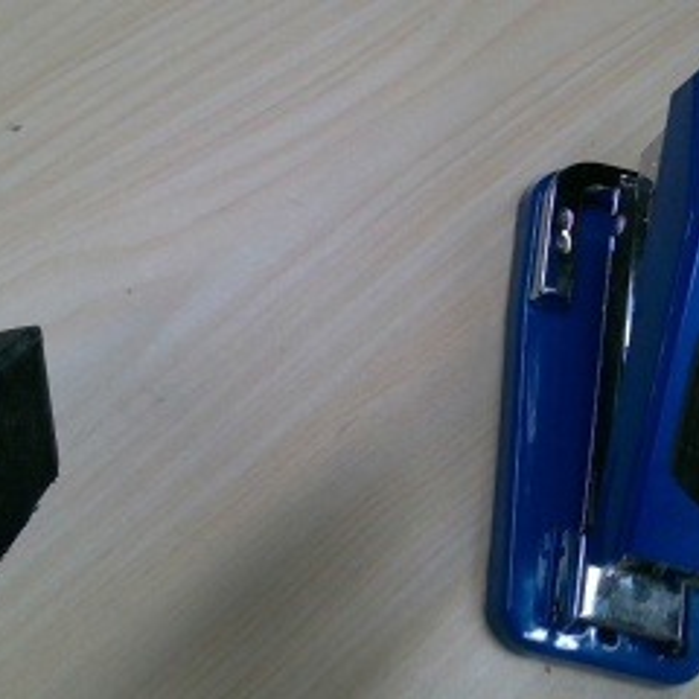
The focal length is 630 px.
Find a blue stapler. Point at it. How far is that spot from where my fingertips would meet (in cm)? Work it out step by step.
Where the fingertips would meet: at (377, 360), depth: about 11.2 cm
Blue stapler: at (656, 249), depth: about 14.0 cm
Ahead = object depth - fingertip depth = 14.0 - 11.2 = 2.8 cm
Right of the fingertips: about 6.5 cm
Down from the fingertips: about -2.4 cm
Distance = sqrt(ahead^2 + right^2 + down^2) = sqrt(2.8^2 + 6.5^2 + (-2.4)^2) = 7.5 cm
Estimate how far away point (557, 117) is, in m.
0.21
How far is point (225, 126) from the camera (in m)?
0.19
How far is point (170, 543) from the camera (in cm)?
15.0
